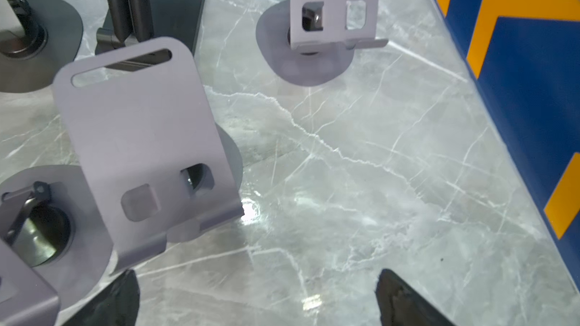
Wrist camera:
Operator: how do i move the hand so it points straight at the upright lilac stand @ x=144, y=143, left/right and up/down
Roughly is fine.
Robot: left 5 cm, then up 4 cm
Operator: Please estimate how far the upright lilac stand @ x=144, y=143 lies ahead of the gripper tips along its pointing axis. Roughly is fine.
Robot: about 3 cm
